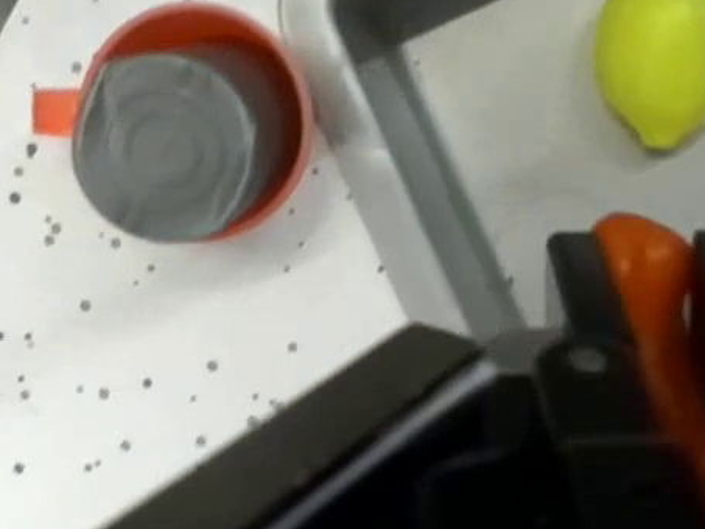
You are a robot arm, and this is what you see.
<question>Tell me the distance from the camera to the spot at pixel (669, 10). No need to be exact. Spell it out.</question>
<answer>Three hundred twenty-three millimetres.</answer>
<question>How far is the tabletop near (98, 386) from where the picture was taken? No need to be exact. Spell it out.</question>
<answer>Three hundred forty millimetres.</answer>
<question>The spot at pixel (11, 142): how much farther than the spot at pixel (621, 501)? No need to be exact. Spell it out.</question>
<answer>Two hundred forty-one millimetres.</answer>
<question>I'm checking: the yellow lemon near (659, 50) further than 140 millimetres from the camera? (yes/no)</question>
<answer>Yes.</answer>
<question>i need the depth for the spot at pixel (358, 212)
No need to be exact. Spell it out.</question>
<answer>Three hundred twenty millimetres.</answer>
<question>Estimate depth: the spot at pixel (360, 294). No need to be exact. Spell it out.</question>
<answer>Three hundred twenty-three millimetres.</answer>
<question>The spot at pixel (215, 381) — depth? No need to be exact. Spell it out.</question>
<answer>Three hundred thirty-four millimetres.</answer>
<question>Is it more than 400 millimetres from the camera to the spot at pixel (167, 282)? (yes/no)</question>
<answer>No.</answer>
